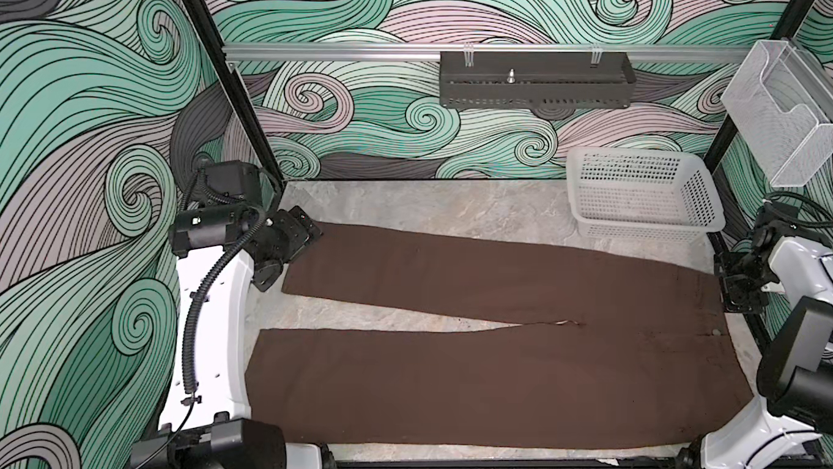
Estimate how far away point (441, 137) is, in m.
1.194
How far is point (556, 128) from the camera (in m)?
1.178
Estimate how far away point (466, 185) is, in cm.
125.3
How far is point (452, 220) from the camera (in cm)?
116.3
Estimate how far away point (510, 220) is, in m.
1.167
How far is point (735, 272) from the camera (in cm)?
79.4
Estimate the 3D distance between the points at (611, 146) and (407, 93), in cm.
56.8
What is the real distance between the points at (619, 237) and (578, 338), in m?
0.303
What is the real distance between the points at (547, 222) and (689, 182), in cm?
39.4
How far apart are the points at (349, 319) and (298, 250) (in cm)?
34.7
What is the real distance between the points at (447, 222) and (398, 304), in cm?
26.9
